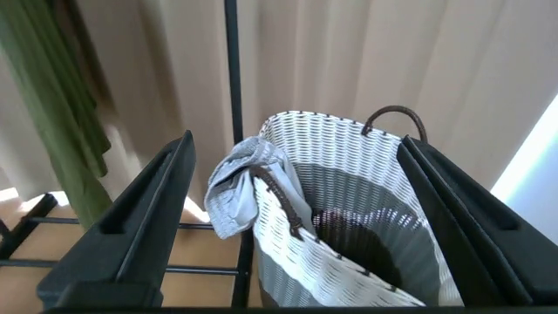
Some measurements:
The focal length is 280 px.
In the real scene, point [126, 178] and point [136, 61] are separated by 39.1 centimeters, point to point.
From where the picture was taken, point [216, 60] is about 69.6 centimeters away.
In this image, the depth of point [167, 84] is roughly 74.3 centimeters.
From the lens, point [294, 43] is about 66.0 centimeters away.
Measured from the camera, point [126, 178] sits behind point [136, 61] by 20.5 centimeters.
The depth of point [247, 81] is 68.9 centimeters.
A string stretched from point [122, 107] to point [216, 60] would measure 28.6 centimeters.
